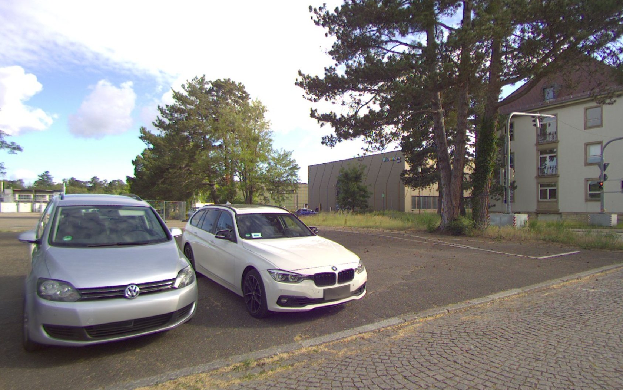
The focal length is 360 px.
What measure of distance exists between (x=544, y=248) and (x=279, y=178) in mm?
35760

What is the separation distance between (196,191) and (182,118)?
14.6 meters

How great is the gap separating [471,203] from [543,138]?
28.9 meters

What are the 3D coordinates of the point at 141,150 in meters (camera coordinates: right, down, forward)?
(-33.63, -8.34, 71.94)

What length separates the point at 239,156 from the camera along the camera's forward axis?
146 feet

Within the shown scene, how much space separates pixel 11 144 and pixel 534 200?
147ft

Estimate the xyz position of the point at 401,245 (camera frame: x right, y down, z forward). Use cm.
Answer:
(298, 161, 1209)

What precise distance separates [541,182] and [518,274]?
4066 cm

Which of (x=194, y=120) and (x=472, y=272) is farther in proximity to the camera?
(x=194, y=120)

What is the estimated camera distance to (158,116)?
47.5 meters

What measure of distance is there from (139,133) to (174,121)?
5483mm

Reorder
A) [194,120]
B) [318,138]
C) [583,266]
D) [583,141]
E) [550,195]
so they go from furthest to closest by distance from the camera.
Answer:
[194,120] → [550,195] → [583,141] → [318,138] → [583,266]

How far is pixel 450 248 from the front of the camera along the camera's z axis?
1147 centimetres

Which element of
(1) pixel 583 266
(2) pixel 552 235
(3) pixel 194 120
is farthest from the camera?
(3) pixel 194 120

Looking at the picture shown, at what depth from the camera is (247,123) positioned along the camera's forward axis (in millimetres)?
41776

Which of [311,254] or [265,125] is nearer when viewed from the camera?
[311,254]

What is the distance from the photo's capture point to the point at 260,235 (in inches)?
226

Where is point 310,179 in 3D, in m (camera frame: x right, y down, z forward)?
(-0.26, -3.17, 78.06)

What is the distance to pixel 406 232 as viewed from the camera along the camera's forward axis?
16.3m

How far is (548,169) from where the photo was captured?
3960cm

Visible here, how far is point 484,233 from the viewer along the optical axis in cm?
1576

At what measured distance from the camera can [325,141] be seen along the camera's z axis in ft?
65.0

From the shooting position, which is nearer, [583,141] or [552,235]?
[552,235]
